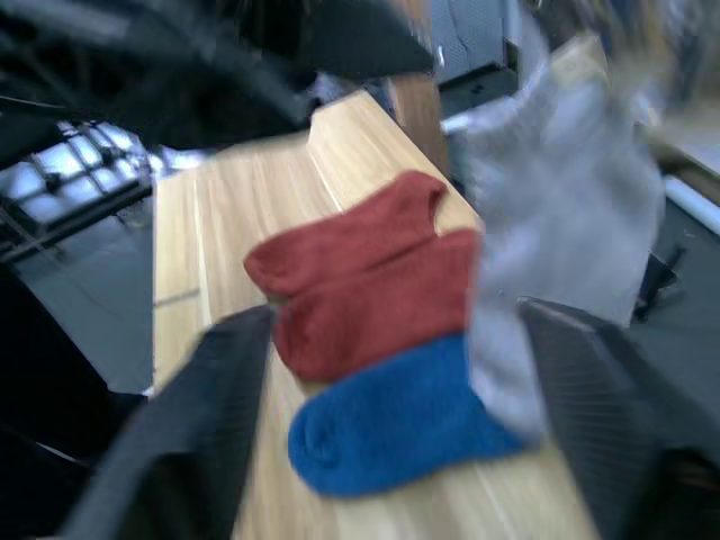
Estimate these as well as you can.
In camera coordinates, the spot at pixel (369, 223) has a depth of 40.8 centimetres.
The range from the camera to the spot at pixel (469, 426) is 26.6 centimetres.
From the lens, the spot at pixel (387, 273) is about 36.2 centimetres away.
